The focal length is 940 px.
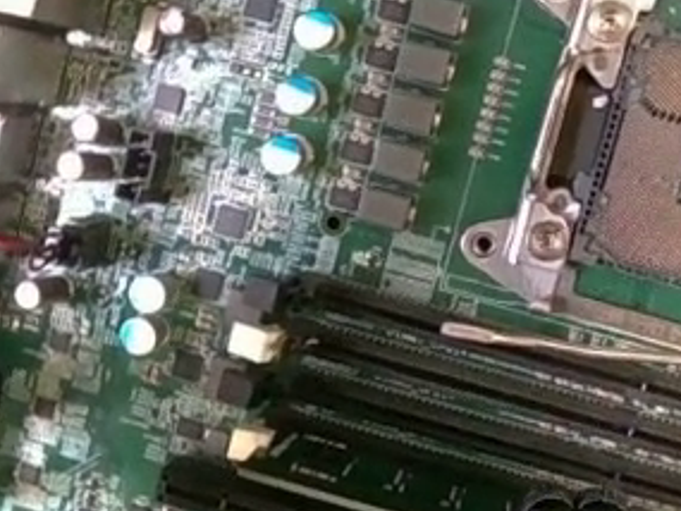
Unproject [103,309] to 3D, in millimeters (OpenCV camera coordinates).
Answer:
(-51, 12, 219)

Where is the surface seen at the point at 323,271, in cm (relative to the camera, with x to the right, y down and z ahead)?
(-0.3, 0.3, 20.7)

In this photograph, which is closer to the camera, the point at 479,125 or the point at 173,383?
the point at 479,125

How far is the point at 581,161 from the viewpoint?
7.58 inches

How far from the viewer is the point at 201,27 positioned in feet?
0.674

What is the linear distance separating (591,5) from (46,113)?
11.9 centimetres

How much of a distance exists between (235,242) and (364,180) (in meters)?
0.032

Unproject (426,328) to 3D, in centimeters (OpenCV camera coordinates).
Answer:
(1.8, 1.5, 19.8)

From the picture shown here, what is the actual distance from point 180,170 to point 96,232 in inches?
0.85

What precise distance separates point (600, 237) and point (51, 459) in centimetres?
13.3

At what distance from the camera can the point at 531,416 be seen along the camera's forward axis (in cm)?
19.8

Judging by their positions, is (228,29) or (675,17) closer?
(675,17)

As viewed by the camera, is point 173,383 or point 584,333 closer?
point 584,333

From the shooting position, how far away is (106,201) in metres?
0.216

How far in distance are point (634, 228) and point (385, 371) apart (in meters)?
0.061

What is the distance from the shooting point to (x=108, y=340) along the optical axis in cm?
22.0

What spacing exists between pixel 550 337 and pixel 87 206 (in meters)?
0.105

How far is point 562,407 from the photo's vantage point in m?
0.195

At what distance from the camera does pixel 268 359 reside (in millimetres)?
194

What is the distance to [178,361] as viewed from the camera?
21.6cm

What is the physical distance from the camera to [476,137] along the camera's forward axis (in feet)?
0.645
